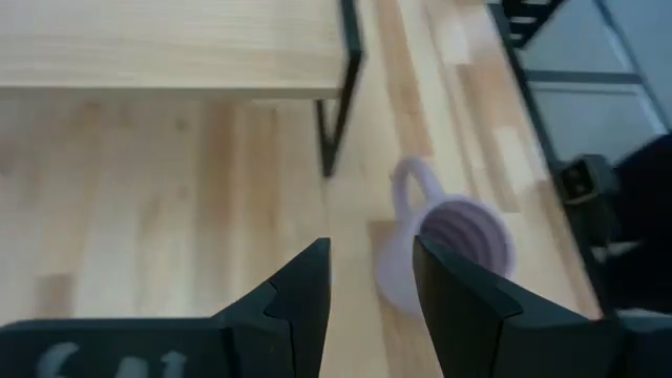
How far sideways must you move the gripper to be aligned with the glossy purple mug? Use inches. Close to 3.2 inches to the right.
How far sideways must you move the gripper to be aligned with the handle? Use inches. Close to 2.0 inches to the right.
After going 3.6 inches forward, am I still short of the handle? Yep
would 4.2 inches of forward travel leave the gripper short of the glossy purple mug Yep
